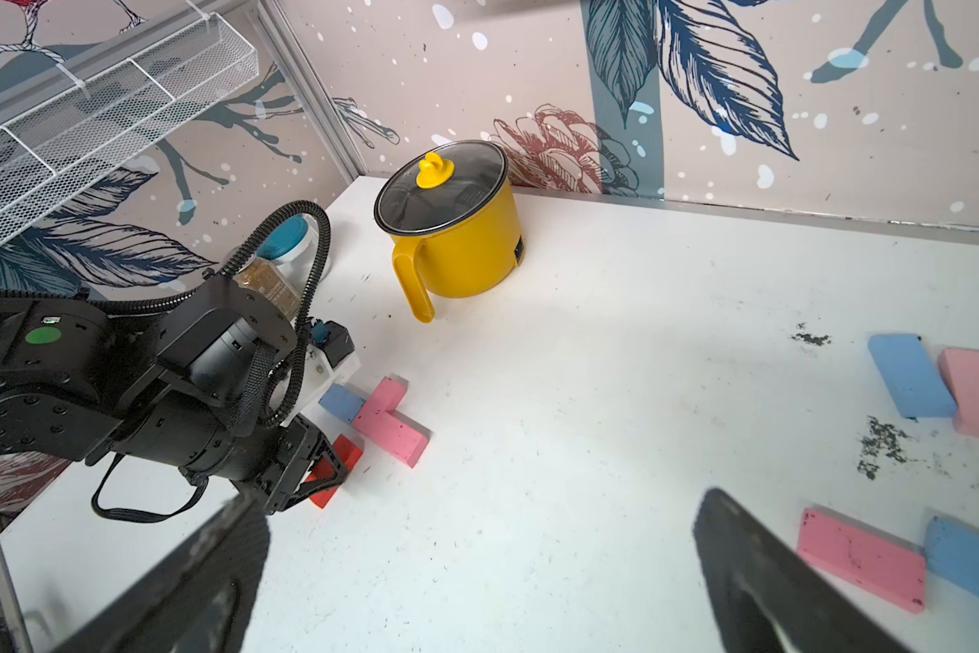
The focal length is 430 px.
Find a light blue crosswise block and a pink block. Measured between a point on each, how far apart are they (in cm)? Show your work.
Light blue crosswise block: pixel (340, 402), depth ≈ 49.2 cm
Pink block: pixel (841, 549), depth ≈ 27.8 cm
Gap in the image plane ≈ 39.2 cm
Depth gap = 49.2 − 27.8 = 21.4 cm
Straight-line distance = √(gap in the image plane² + depth gap²) = √(39.2² + 21.4²) = 44.7 cm
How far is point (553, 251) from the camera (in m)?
0.566
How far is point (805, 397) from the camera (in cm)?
35.7
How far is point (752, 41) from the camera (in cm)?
43.0
